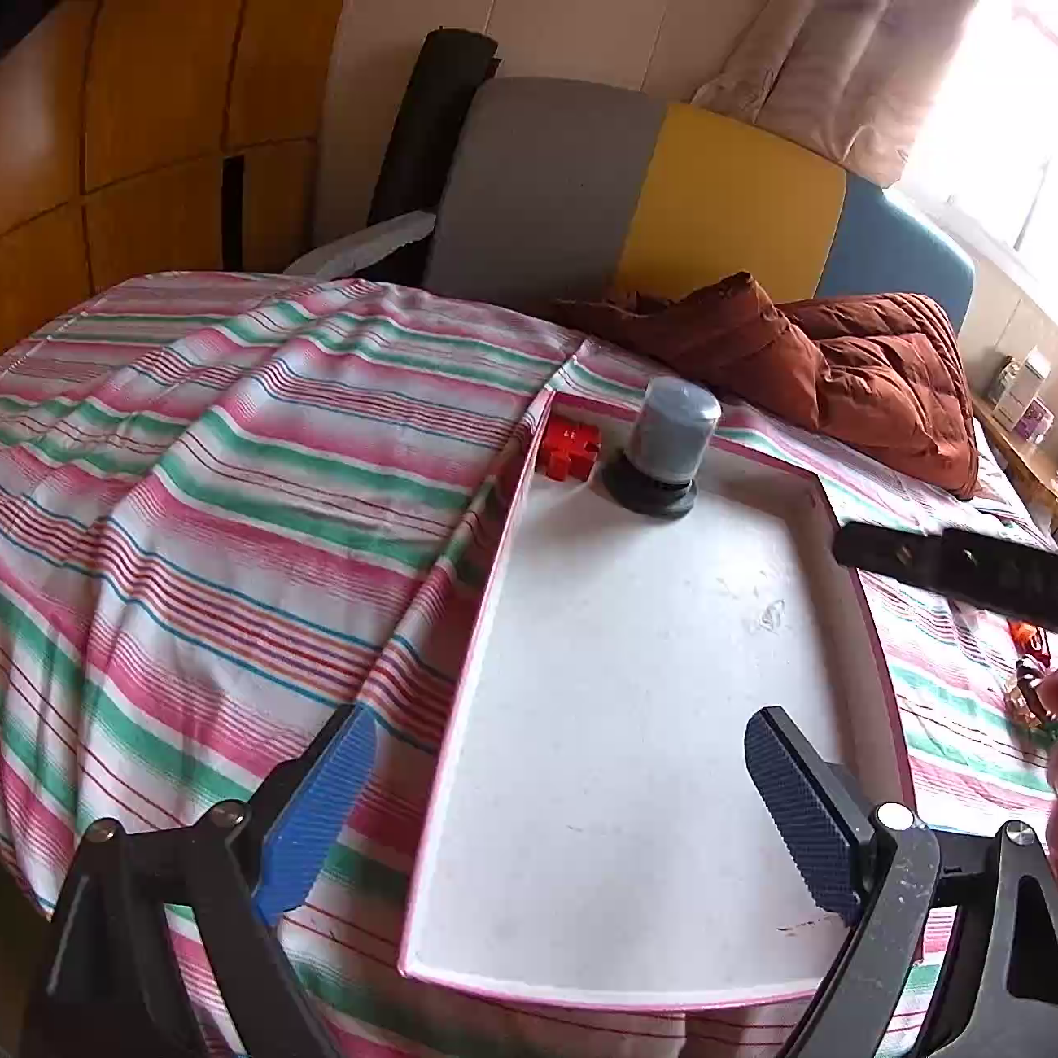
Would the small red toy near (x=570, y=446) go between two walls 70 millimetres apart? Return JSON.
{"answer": true}
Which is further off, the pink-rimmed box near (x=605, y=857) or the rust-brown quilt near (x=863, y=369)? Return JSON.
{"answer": "rust-brown quilt"}
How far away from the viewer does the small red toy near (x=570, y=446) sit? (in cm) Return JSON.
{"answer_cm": 28.2}
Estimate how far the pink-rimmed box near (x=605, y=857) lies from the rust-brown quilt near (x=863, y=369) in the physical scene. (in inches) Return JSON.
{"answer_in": 22.2}
